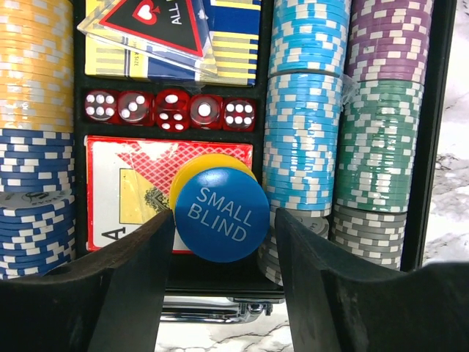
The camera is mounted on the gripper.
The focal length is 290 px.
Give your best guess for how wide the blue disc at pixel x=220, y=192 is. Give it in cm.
~4.6 centimeters.
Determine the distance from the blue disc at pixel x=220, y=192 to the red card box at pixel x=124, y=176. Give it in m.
~0.059 meters.
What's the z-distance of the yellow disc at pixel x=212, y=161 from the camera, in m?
~0.154 meters.
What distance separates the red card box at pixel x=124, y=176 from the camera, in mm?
~159 millimeters.
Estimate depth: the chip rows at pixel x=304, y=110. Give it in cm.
~14.1 centimeters.
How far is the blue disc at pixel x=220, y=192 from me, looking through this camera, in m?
~0.137 meters.
